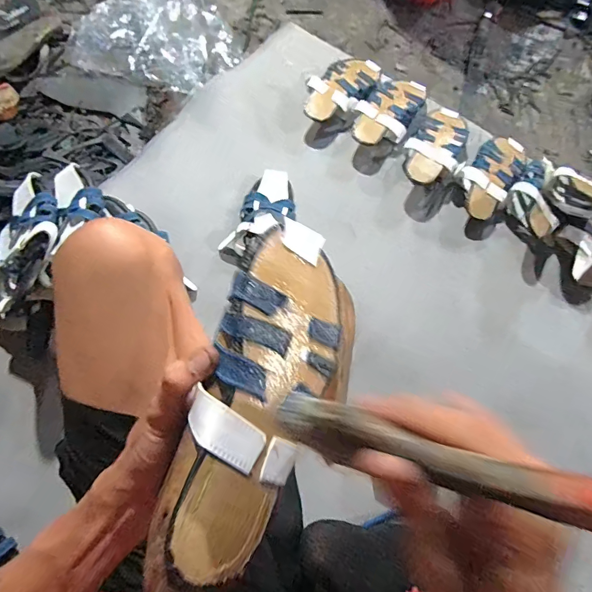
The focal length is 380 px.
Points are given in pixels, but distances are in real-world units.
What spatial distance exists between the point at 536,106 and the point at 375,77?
370 millimetres

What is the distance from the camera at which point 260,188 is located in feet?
2.344

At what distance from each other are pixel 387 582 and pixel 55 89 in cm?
107.3

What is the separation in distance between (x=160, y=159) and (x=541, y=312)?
770mm

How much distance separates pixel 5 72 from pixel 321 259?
0.935m

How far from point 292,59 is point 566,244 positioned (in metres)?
0.687

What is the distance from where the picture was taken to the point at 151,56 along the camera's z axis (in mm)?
824

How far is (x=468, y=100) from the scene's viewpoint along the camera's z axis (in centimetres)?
84.9

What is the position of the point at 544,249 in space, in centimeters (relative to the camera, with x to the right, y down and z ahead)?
(46.0, -8.7, 70.9)

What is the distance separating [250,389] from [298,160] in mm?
637

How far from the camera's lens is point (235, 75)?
2.674 ft

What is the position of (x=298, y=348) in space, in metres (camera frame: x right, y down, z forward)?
(0.002, 0.037, 0.272)

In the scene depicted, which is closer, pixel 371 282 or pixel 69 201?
pixel 69 201

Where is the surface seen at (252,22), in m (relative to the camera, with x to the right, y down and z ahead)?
(-0.102, -0.639, 0.893)

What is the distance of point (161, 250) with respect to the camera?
41.1 cm

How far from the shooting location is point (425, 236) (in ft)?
2.487

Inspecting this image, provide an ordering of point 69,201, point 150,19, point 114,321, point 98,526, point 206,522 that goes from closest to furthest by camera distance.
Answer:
point 206,522
point 98,526
point 114,321
point 69,201
point 150,19

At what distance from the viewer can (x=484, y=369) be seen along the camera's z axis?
706 millimetres

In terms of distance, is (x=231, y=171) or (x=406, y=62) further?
(x=406, y=62)

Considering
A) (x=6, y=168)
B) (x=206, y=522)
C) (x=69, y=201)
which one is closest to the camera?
(x=206, y=522)

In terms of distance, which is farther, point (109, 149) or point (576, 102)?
point (576, 102)

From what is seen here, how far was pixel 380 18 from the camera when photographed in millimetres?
925

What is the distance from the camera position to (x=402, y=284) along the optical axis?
29.59 inches
